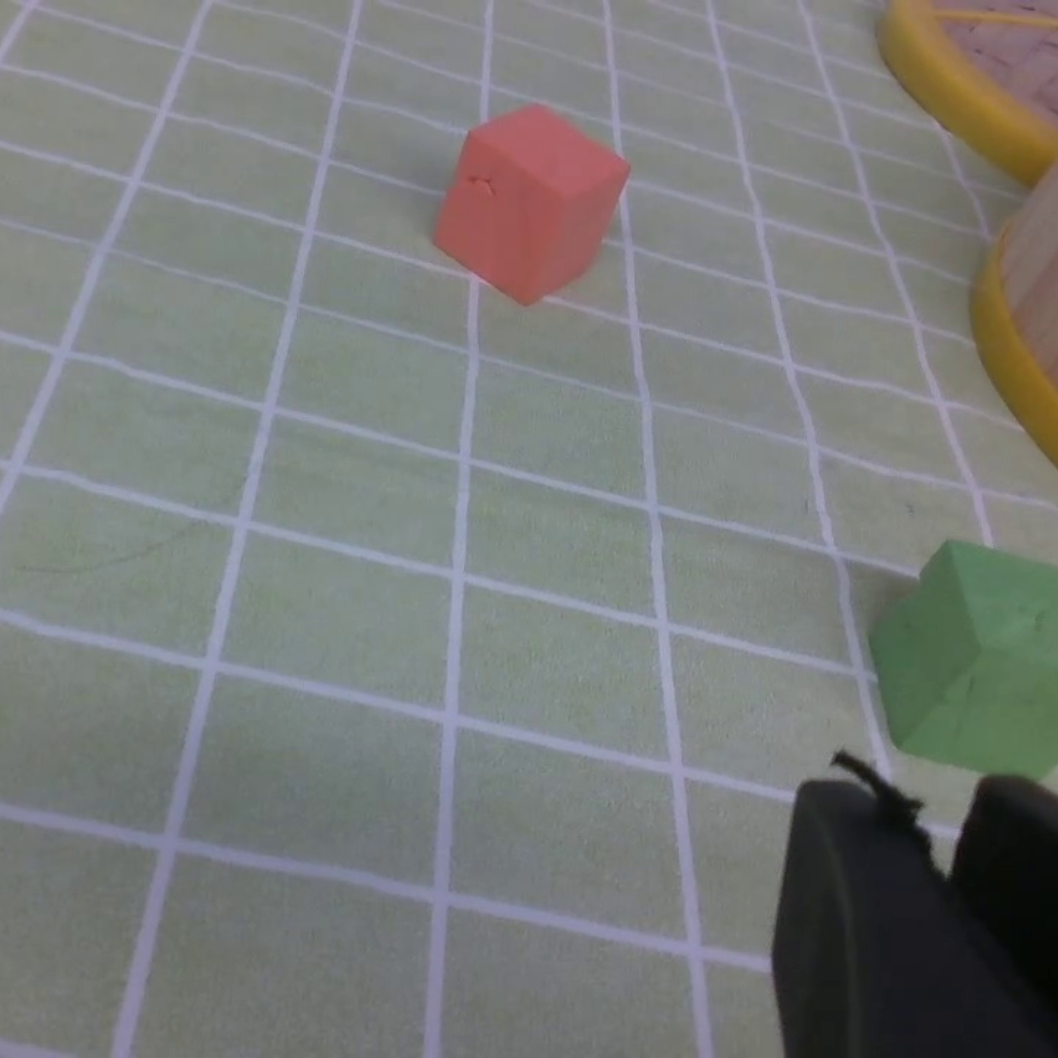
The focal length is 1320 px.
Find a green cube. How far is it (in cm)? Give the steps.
Location: (998, 657)
Edges: (969, 768), (1026, 558)
Apparent size = √((1026 − 969)² + (768 − 558)²) = 218 px
True size ≈ 4.8 cm
Distance from the camera = focal length × true size ÷ apparent size = 1320 × 4.8 ÷ 218 = 29.1 cm
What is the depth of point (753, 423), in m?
0.364
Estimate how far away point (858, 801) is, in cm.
10.9
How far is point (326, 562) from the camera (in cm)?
28.3
